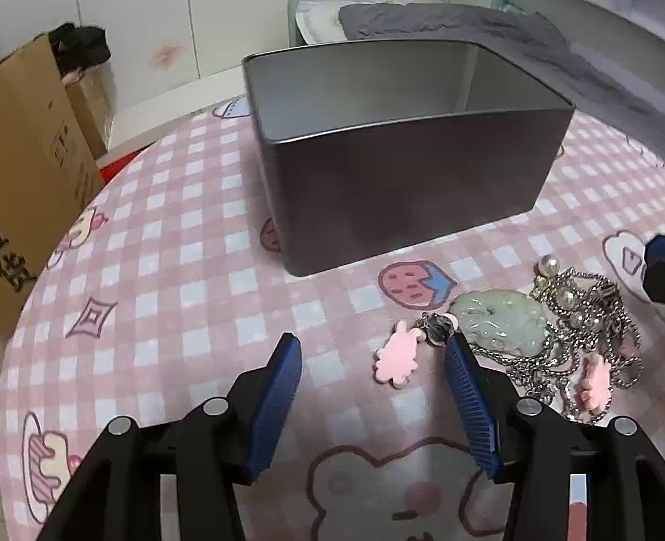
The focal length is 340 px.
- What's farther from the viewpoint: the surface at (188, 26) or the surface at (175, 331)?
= surface at (188, 26)
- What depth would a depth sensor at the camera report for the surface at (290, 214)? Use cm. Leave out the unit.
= 11.9
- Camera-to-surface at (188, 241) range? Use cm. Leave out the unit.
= 16.3
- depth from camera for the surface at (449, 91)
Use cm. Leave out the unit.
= 19.3
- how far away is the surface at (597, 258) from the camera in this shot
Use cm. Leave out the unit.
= 14.4
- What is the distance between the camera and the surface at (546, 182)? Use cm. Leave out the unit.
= 18.2
